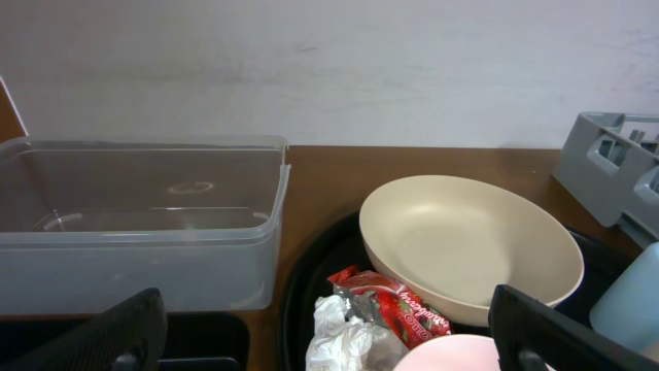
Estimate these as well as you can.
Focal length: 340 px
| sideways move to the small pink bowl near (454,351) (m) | right 0.079 |
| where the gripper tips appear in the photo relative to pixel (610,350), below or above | above |
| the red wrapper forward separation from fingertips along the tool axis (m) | 0.118 |
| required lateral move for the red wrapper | right |
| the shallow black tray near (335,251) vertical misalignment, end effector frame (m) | down 0.150 |
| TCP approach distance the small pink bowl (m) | 0.071 |
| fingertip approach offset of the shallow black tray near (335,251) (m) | 0.221 |
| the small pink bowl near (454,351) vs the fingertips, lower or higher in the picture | lower |
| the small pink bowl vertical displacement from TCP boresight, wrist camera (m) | down 0.114 |
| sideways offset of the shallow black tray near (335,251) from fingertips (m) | right 0.006 |
